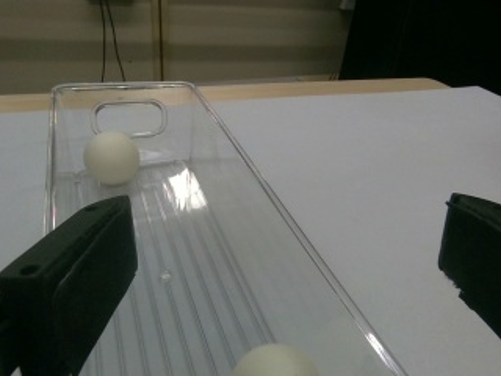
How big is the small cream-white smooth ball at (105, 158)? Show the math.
Real size ≈ 4.0 cm
Opposite edges: (83, 158), (138, 158)
Apparent size = 138 − 83 = 55 px
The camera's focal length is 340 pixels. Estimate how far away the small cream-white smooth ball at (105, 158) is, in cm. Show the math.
Depth = focal length × real size / apparent size = 340 × 4.0 / 55 = 24.7 cm
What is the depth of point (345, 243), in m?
0.25
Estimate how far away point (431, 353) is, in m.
0.19
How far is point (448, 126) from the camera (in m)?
0.47
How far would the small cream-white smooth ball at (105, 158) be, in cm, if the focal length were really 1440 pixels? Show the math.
Depth = focal length × real size / apparent size = 1440 × 4.0 / 55 = 104.7 cm
